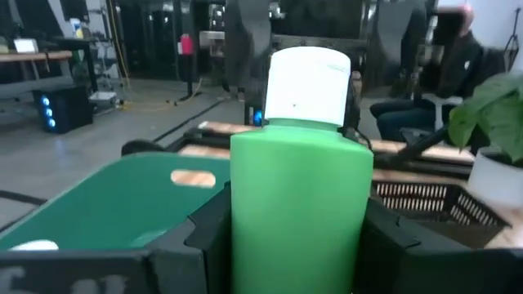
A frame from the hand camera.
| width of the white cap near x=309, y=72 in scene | 2.5 cm |
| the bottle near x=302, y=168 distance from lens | 6.9 cm |
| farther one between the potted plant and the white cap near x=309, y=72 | the potted plant |
